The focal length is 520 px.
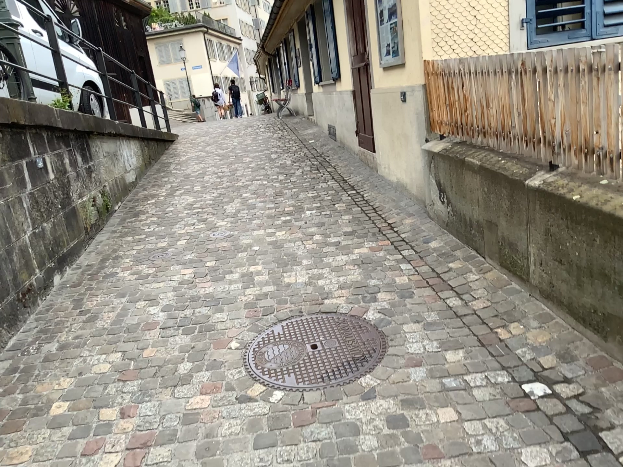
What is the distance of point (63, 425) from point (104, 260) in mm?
2260

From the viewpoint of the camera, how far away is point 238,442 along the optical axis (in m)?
2.06

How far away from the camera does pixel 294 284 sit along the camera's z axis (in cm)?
350

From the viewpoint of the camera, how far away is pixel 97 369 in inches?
106

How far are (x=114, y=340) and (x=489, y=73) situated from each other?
2.65 meters

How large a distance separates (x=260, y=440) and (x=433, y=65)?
9.41ft

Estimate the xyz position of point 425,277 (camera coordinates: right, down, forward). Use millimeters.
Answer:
(780, 283, 3373)

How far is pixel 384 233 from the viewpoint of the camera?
4.23 meters

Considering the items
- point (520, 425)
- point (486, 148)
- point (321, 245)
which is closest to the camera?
point (520, 425)

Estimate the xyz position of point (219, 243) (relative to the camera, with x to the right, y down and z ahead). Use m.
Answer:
(-0.75, 0.08, 4.47)

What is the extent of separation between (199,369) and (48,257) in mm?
1966

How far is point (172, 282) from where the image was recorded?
375 cm

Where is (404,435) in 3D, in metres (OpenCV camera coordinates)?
(0.38, 0.78, 2.00)

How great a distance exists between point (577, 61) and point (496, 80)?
707mm

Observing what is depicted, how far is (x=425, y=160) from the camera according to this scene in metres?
4.14

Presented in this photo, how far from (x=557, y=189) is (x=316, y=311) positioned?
1467mm

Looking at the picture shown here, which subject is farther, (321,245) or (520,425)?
(321,245)

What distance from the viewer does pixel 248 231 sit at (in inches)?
185

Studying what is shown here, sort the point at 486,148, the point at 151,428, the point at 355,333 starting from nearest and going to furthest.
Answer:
the point at 151,428
the point at 355,333
the point at 486,148

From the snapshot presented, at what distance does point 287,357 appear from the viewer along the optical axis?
8.65 ft

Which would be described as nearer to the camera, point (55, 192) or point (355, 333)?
point (355, 333)

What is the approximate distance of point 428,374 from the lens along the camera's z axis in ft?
7.80
